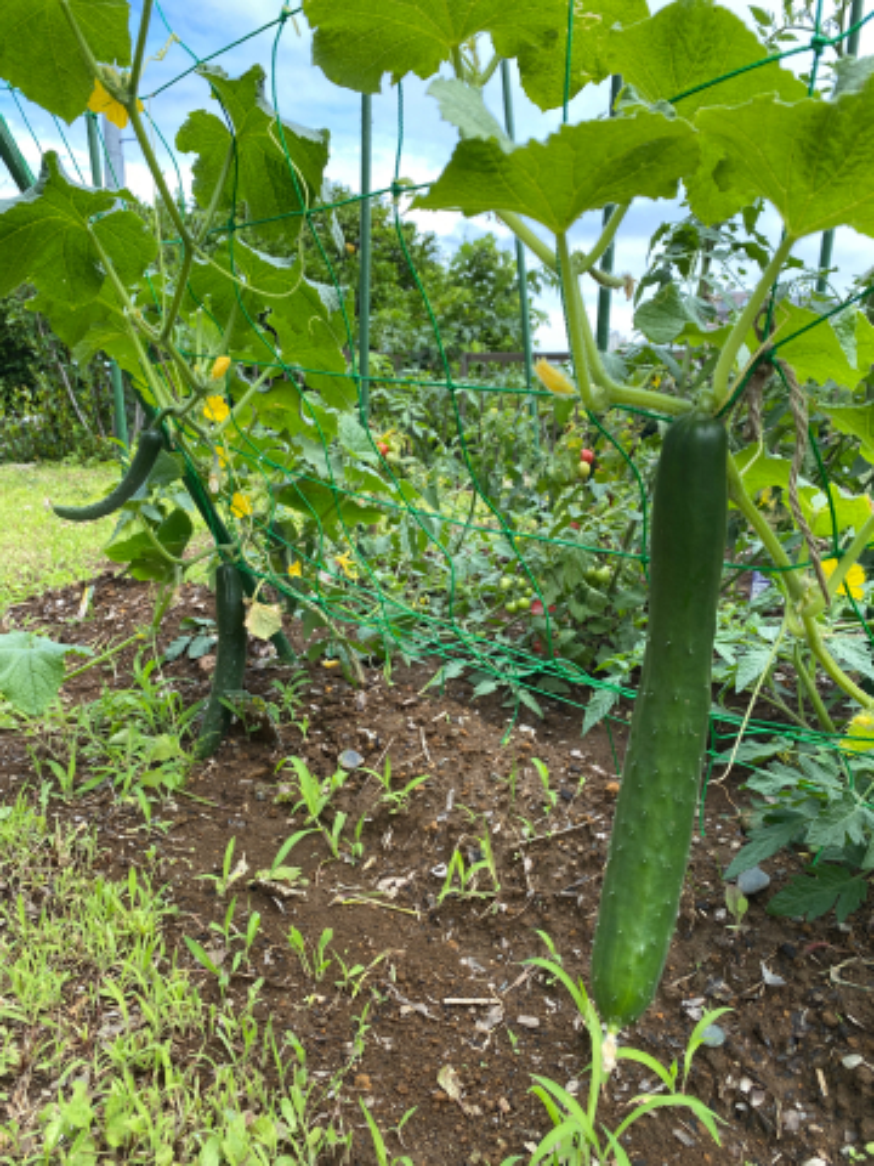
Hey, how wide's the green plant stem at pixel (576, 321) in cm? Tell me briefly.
0.7 cm or so.

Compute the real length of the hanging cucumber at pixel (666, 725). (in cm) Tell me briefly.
25.8 cm or so.

